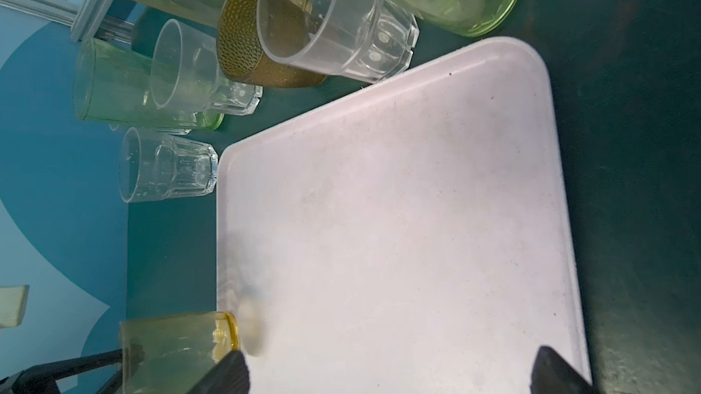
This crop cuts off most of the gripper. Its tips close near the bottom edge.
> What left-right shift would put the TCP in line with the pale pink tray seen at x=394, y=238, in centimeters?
Looks like 0.8 centimetres right.
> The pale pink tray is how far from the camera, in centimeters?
It's 25.1 centimetres away.
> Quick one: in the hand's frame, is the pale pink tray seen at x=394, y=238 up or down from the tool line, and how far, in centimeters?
Shift 5.7 centimetres down.
